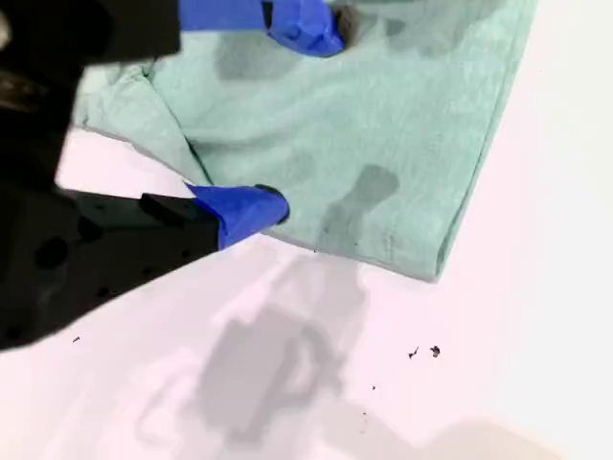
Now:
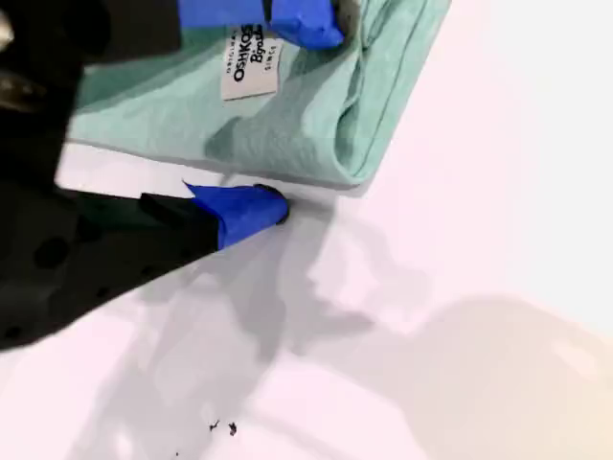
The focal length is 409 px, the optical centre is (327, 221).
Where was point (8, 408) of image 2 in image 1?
[127, 410]
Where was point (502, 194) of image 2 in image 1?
out of view
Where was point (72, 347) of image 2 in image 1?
[209, 332]
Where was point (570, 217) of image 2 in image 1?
out of view
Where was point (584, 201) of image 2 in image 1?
out of view
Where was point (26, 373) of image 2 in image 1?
[153, 368]
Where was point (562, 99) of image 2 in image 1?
out of view
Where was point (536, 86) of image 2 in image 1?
out of view
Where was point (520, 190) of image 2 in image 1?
out of view
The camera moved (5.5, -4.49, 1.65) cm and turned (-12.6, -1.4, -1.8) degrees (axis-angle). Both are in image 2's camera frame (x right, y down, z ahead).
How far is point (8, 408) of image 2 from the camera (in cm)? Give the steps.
Same point in image 1: (127, 410)
Lens distortion: too large to triangulate
Depth by eye ≈ 18.6 cm
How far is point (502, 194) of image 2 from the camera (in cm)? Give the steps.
Same point in image 1: out of view, so can't triangulate
Depth by eye ≈ 9.6 cm
